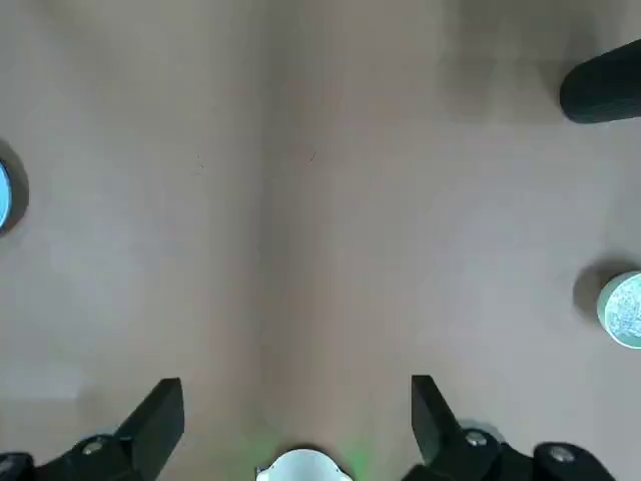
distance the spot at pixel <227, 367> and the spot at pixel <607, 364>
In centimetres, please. 70.2 centimetres
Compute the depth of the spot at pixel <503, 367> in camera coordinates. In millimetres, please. 713 millimetres
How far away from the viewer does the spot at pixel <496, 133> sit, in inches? 25.0 inches
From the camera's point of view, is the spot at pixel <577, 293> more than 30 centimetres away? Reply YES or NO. YES
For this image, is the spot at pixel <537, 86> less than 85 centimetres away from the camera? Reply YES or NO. YES
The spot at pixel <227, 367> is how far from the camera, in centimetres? 72.4 centimetres
